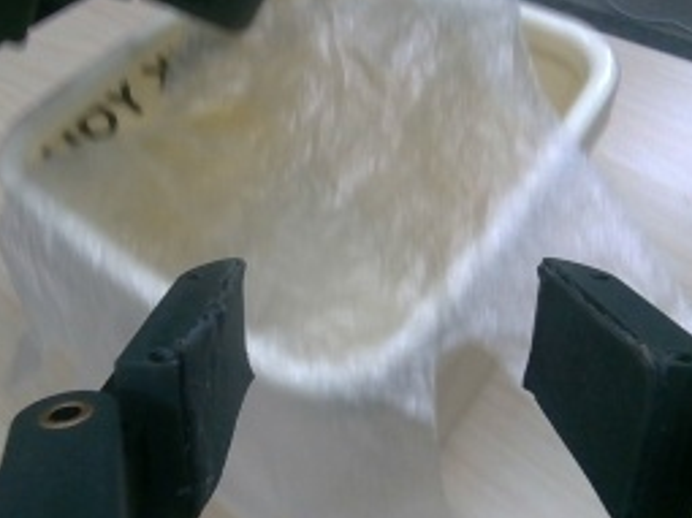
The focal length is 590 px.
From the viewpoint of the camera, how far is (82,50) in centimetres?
47.9

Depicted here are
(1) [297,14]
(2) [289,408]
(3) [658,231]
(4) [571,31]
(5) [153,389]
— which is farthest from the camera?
(3) [658,231]

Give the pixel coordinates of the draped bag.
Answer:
[359, 177]

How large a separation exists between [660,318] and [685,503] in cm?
2.3

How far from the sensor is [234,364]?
3.56 inches

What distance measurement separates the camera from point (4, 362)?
1.018 feet

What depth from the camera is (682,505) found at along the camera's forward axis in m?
0.073

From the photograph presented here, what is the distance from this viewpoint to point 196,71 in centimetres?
23.8

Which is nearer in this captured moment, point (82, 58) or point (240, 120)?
point (240, 120)

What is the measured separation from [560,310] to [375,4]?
0.567 feet

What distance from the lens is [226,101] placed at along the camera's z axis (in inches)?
9.45

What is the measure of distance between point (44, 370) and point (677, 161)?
378 millimetres

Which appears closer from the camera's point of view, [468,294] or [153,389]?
[153,389]

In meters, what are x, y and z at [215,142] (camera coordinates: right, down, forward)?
(-0.053, -0.048, 0.240)

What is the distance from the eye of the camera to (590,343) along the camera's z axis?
8.2cm

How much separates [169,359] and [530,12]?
0.614 feet

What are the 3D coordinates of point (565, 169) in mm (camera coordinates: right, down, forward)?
(61, -25, 164)

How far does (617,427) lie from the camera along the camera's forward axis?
76 mm
